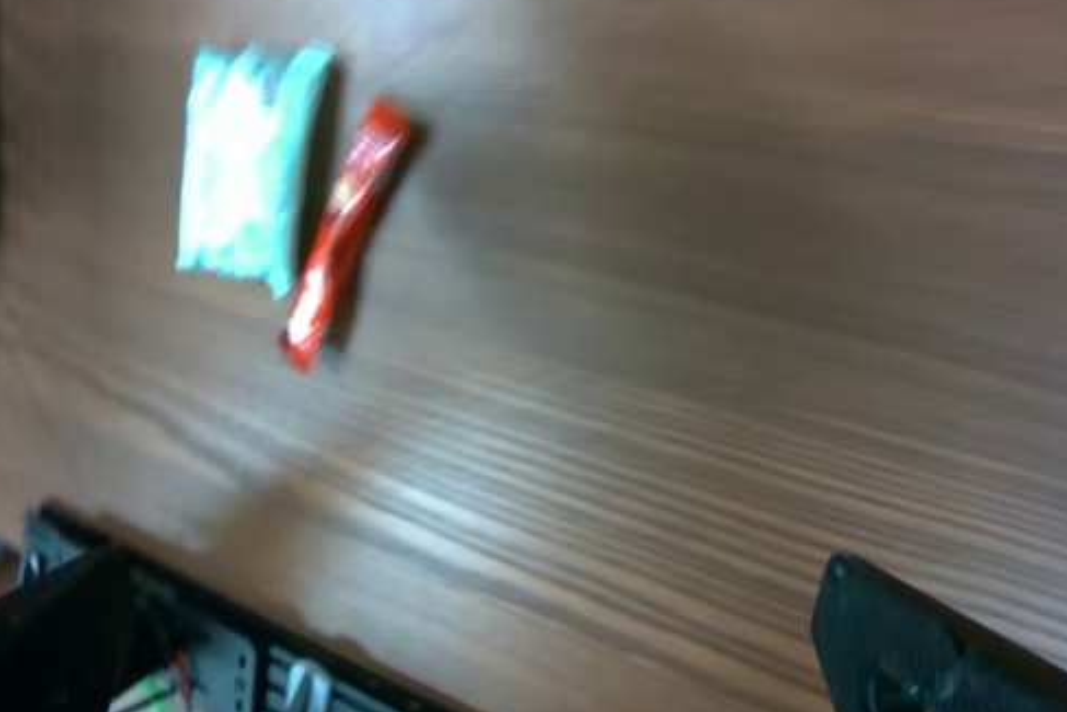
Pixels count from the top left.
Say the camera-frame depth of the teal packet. The teal packet sits about 14.6 inches away.
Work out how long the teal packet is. Roughly 5.1 inches.
